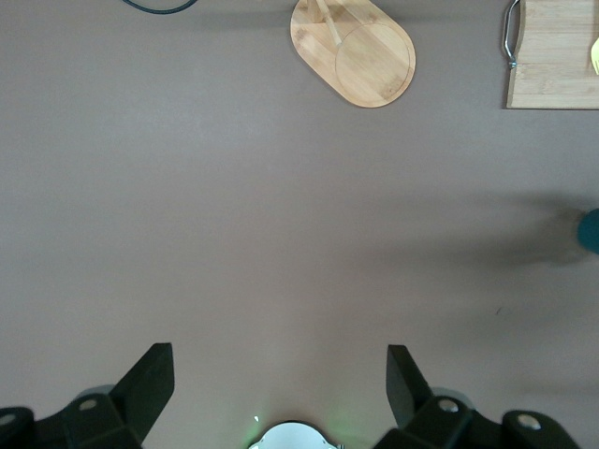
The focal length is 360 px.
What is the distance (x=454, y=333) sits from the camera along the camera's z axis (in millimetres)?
684

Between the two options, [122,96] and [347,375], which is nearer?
[122,96]

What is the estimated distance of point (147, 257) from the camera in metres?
0.677

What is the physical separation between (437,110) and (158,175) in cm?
49.4

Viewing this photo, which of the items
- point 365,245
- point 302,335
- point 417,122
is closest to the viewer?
point 417,122

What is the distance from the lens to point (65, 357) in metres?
0.730

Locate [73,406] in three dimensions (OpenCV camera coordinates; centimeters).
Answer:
(-6.7, 5.2, 10.5)

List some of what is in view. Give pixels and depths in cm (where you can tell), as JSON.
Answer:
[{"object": "rack", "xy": [369, 58], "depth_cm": 58.1}, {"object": "board", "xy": [551, 66], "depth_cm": 56.5}, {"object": "cup", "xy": [591, 230]}]

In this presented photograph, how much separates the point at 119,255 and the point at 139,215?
0.297ft

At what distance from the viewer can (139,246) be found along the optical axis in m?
0.673

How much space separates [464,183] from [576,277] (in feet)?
0.897

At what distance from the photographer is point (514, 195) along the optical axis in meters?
0.626

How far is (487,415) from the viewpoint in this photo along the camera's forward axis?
2.359ft

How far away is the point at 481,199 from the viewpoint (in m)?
0.630

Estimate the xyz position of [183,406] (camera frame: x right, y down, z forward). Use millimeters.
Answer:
(-244, 367, 743)

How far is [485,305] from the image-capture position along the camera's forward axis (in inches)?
26.38

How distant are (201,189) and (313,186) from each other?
19.8 centimetres
